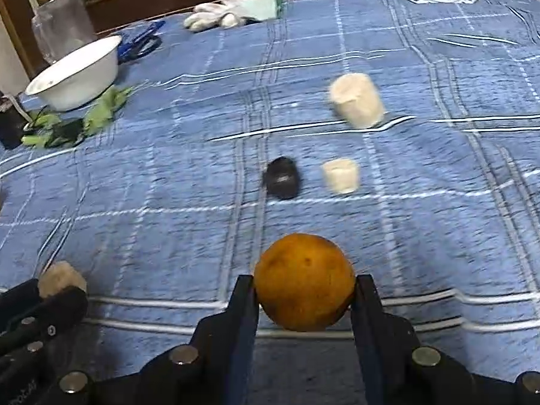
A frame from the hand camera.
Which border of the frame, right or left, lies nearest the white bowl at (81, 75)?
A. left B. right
A. left
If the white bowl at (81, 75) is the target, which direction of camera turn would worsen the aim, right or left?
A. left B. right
B. right
